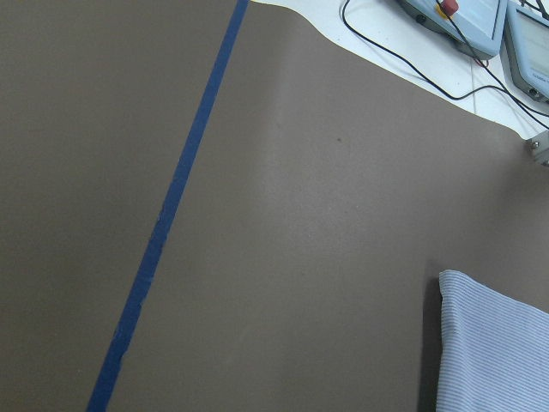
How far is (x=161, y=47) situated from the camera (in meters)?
0.325

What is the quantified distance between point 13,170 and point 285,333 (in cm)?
20.2

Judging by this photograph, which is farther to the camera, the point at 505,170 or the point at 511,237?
the point at 505,170

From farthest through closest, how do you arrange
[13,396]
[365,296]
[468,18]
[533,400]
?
[468,18]
[533,400]
[365,296]
[13,396]

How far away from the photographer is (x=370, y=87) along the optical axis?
0.407 meters

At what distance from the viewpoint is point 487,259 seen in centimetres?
37.6

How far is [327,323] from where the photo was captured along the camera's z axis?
0.287m

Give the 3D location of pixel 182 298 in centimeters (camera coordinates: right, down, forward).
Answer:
(-5.9, 5.7, 25.5)

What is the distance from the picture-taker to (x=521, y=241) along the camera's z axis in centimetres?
40.6

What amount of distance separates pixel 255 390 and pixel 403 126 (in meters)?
0.288

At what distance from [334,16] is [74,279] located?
0.539m

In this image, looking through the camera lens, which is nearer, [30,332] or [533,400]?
[30,332]

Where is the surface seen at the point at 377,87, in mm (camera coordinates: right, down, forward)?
(106, -124, 412)

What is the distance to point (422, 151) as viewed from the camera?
0.400 meters

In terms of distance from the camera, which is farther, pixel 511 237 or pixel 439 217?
pixel 511 237

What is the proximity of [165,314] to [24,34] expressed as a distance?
222 millimetres

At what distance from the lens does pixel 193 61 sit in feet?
1.089

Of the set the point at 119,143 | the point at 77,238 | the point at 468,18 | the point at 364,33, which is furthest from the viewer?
the point at 468,18

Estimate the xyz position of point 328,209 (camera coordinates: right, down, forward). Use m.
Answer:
(0.044, 0.001, 0.327)

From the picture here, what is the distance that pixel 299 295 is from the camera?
28.7cm

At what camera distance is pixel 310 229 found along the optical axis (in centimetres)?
31.3

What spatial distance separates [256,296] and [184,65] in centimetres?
19.5

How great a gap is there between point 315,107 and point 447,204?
0.518 feet
